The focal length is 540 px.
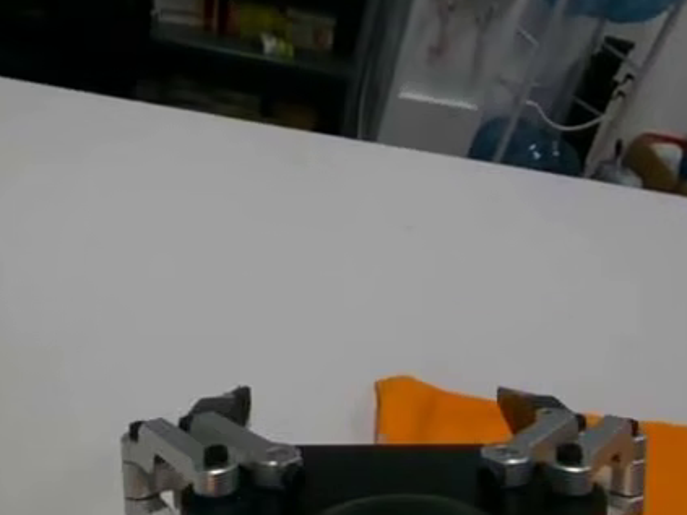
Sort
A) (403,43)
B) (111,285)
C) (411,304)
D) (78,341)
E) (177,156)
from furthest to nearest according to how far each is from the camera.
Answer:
(403,43)
(177,156)
(411,304)
(111,285)
(78,341)

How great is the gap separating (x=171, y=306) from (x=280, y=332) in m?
0.055

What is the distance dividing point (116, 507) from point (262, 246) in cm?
16.3

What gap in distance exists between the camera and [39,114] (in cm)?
37.2

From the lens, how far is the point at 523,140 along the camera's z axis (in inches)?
66.57

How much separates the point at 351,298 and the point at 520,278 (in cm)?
12.2

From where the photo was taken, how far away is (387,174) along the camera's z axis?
1.360ft

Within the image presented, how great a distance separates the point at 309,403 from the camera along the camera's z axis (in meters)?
0.237

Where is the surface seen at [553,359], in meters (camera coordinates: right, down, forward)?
(0.116, 0.057, 0.293)

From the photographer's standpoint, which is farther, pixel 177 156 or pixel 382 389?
pixel 177 156

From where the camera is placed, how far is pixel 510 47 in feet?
5.110

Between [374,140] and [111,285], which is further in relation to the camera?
[374,140]

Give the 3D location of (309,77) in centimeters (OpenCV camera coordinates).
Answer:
(-9.5, -50.2, 150.0)

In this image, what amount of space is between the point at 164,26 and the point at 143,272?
1.434 meters

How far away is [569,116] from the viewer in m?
1.856

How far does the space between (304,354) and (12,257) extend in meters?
0.154

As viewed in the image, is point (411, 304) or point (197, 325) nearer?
point (197, 325)

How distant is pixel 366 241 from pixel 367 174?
0.281ft

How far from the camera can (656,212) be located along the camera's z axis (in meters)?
0.468

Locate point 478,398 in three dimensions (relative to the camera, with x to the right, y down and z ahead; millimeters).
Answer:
(65, 68, 254)

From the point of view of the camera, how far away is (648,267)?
39.2cm

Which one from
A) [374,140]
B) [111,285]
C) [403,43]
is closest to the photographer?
[111,285]

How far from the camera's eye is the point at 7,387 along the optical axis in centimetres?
21.2
